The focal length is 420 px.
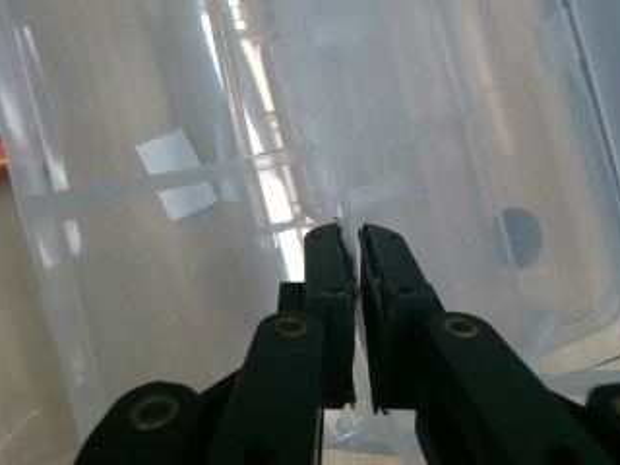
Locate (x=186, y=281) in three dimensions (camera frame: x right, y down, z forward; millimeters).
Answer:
(-78, 31, 267)

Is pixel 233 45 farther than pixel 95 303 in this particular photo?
Yes

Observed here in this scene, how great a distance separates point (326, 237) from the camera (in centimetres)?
11.5

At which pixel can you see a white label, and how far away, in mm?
(171, 154), 270 mm

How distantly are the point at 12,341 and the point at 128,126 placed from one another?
0.465 ft

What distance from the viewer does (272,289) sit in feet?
0.918

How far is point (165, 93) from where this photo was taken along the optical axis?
27.1 cm

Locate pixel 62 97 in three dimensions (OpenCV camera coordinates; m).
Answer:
(-0.149, -0.081, 0.252)

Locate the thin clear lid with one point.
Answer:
(506, 146)

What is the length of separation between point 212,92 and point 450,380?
0.847 ft

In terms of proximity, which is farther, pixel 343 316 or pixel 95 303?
pixel 95 303

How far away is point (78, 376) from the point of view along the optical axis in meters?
0.245

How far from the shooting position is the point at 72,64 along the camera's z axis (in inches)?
10.02

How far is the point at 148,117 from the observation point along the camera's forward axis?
0.876ft

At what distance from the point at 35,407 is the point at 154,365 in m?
0.066

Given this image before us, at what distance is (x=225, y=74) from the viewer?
0.279 meters

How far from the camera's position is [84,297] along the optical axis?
249 mm

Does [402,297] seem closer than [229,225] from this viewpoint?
Yes
